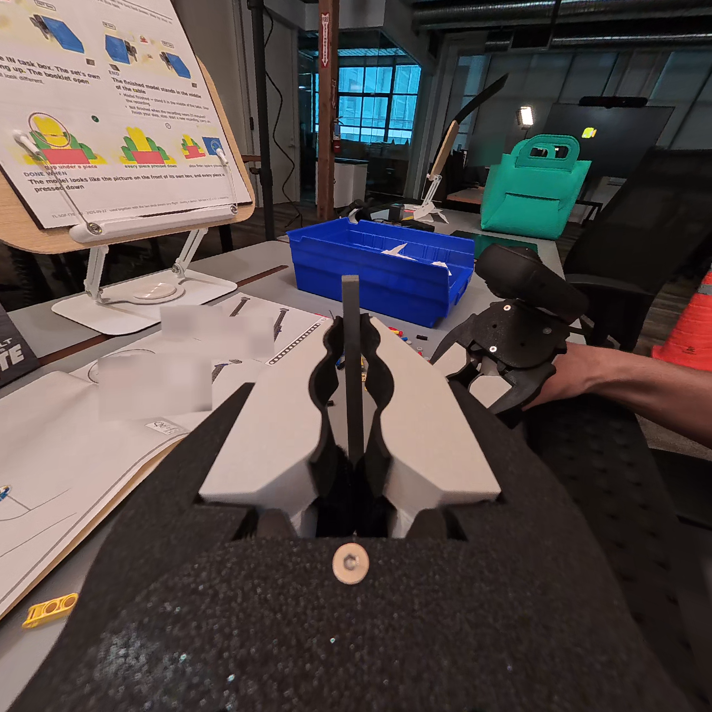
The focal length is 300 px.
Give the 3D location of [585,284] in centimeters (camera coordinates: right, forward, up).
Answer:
(62.0, 80.6, 19.2)

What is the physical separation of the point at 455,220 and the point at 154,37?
1.250 meters

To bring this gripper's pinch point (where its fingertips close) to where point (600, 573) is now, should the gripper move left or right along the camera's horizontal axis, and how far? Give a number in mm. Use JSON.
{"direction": "right", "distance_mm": 43}

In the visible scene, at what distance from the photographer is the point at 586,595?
49mm

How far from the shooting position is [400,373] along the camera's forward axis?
0.099 metres

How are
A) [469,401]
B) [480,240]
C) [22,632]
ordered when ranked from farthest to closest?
[480,240] → [22,632] → [469,401]

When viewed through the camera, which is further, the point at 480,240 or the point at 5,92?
the point at 480,240

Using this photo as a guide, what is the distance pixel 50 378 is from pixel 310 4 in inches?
268.83

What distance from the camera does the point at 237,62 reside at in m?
3.917

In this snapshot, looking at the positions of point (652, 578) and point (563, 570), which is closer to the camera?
point (563, 570)

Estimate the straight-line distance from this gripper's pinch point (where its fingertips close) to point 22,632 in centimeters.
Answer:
23.9

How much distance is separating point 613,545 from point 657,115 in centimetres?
708.0

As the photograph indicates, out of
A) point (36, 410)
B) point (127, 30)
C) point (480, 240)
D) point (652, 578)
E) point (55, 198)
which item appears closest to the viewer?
point (652, 578)

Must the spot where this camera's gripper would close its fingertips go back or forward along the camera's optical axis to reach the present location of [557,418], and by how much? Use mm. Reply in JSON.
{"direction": "forward", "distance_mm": 146}

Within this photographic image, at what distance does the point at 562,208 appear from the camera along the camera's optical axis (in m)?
1.092

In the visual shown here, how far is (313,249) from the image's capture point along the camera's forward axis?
49.6 cm

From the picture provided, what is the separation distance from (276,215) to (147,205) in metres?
4.635

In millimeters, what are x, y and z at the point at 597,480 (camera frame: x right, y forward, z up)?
(194, 240, -100)

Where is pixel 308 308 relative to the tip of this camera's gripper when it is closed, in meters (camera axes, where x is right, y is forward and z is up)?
(-0.080, 0.351, 0.065)

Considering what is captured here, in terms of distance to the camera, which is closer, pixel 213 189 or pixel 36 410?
pixel 36 410

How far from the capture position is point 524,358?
0.243 m

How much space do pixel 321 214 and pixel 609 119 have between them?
187.66 inches

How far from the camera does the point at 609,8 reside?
3.868 meters

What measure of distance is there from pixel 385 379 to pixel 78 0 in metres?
0.547

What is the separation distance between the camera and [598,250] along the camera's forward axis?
1095 mm

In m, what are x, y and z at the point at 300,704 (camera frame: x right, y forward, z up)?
(-0.007, 0.037, -0.043)

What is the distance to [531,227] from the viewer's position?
3.774 feet
